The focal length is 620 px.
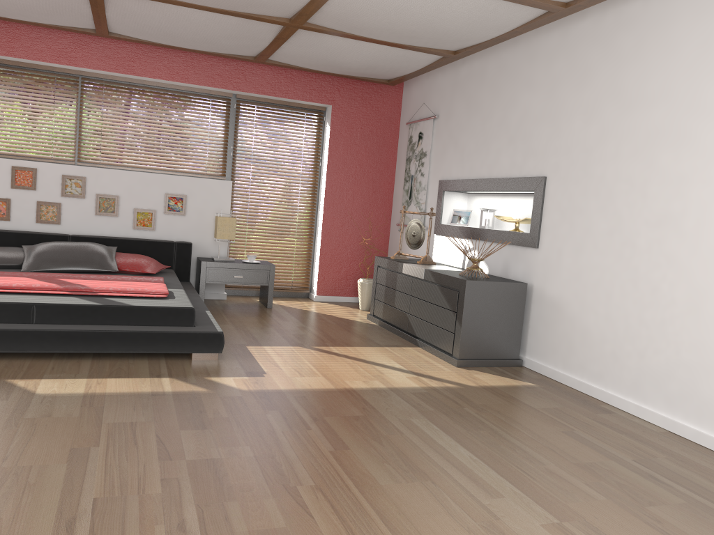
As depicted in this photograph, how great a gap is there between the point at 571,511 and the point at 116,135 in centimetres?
537

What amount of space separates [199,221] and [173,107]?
1195 mm

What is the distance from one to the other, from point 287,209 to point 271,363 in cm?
310

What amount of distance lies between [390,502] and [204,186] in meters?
4.54

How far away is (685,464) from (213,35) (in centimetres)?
443

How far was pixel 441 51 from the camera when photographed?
5.06 m

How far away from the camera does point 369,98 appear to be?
21.9ft

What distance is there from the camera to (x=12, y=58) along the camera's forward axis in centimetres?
557

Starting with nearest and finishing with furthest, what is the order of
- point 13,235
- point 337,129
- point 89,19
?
point 89,19 < point 13,235 < point 337,129

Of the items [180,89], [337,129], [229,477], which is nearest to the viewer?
[229,477]

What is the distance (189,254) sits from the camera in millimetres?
5940

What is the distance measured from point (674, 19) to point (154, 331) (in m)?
3.46

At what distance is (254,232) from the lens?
6.59 metres

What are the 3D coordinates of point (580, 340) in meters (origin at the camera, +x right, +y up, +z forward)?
(1.43, -0.47, 3.96)

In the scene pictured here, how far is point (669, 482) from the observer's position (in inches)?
102

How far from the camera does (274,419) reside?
291 centimetres

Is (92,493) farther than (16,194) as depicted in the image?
No

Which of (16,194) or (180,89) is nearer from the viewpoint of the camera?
(16,194)

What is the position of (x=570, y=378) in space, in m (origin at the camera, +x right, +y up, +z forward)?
(1.38, -0.72, 4.00)

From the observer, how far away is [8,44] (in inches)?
216

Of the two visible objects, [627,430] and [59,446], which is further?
[627,430]

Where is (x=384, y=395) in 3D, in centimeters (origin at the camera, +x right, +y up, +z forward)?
(15, -72, 346)

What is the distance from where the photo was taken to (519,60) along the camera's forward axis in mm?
4752
